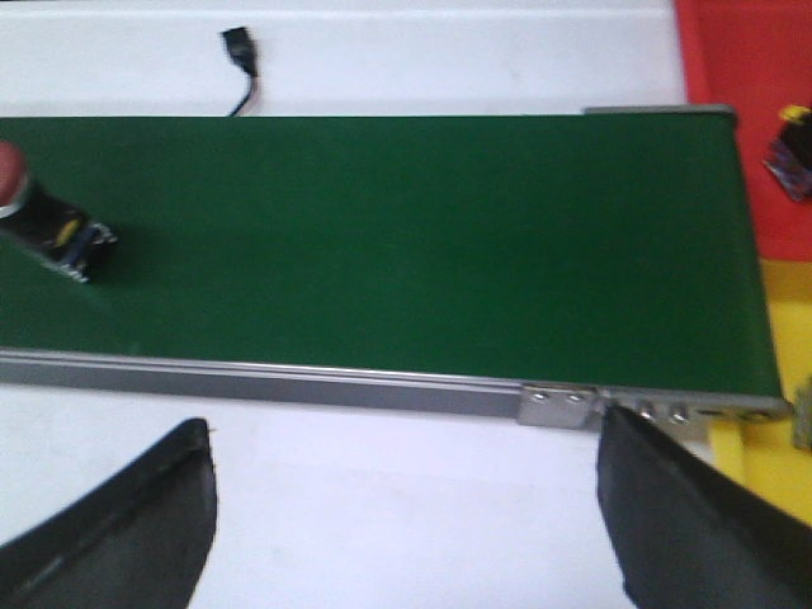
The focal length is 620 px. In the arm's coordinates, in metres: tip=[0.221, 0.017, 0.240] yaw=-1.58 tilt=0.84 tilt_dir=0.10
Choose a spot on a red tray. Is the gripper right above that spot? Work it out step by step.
Red tray: pixel (745, 47)
Where the gripper would land: (473, 557)
Error right in the picture ≈ 0.206 m
Error up in the picture ≈ 0.316 m
Picture right, in the arm's axes = (cos(yaw), sin(yaw)) = (cos(-1.58), sin(-1.58)) = (-0.009, -1.000)
Picture up, in the arm's axes = (-sin(yaw), cos(yaw)) = (1.000, -0.009)
Move = error right × picture right + error up × picture up = 0.206 × (-0.009, -1.000) + 0.316 × (1.000, -0.009) = (0.314, -0.209) m
New position = tip + move = (0.221, 0.017) + (0.314, -0.209) = (0.535, -0.192) m
Length of the move = √(0.314² + (-0.209)²) = 0.377 m
Lined up (within 0.02 m)? 0.377 ≥ 0.02, so no
